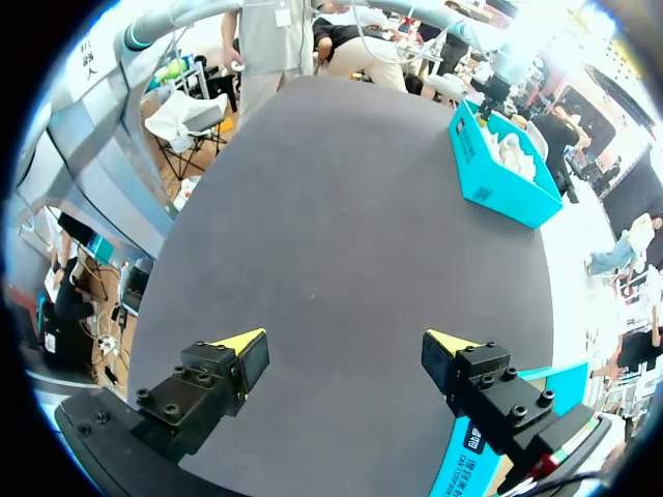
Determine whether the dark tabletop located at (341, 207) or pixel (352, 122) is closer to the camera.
the dark tabletop located at (341, 207)

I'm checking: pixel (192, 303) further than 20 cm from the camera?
yes

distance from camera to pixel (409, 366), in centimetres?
31.5 cm

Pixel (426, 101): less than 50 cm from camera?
no

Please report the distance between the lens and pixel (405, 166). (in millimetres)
500 mm

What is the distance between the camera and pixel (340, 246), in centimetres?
38.9 cm

